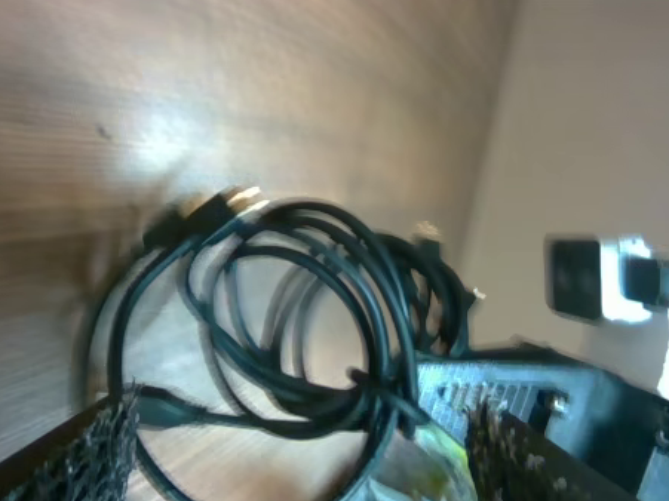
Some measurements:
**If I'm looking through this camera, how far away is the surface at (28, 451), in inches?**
2.6 inches

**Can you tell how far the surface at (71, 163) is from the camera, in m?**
0.182 metres

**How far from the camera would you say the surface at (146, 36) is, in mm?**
198 millimetres

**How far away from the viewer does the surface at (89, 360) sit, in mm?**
212 millimetres

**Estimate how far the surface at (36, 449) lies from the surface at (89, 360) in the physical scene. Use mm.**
162 millimetres

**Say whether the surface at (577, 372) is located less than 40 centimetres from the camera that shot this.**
Yes

